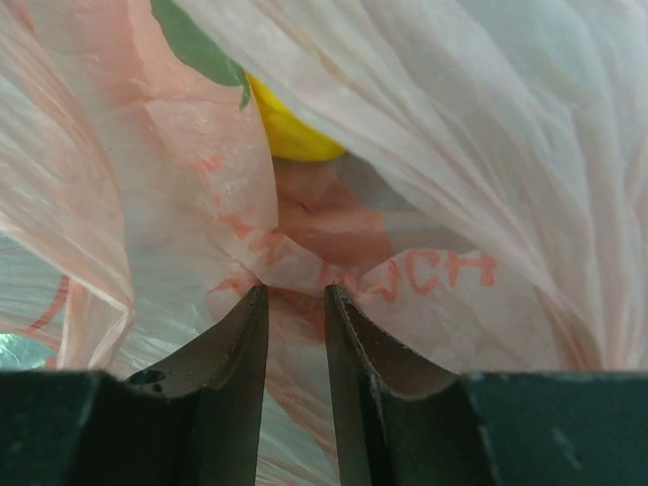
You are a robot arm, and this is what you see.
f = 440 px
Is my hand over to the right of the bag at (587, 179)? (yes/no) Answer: no
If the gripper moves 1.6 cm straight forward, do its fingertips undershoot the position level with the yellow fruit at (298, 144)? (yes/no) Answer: yes
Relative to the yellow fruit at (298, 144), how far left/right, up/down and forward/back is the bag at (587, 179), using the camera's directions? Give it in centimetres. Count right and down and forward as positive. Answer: (9.4, 1.2, -0.2)
